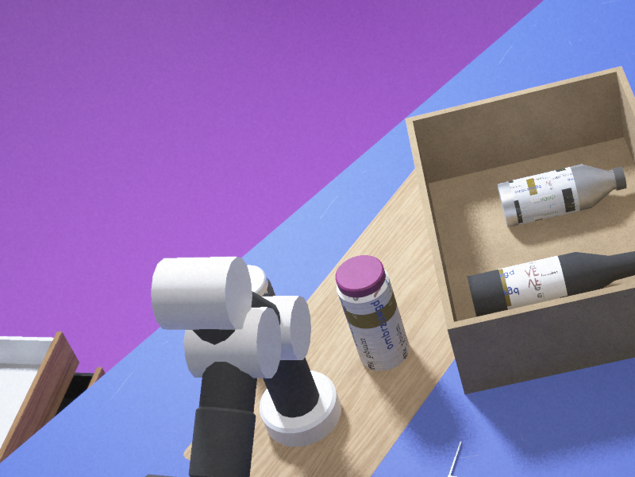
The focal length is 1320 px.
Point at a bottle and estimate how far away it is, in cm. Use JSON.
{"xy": [557, 192], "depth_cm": 173.7}
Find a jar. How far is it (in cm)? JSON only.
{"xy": [371, 312], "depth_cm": 158.3}
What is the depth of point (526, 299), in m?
1.632
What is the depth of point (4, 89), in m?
4.051
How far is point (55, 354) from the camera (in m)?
2.552
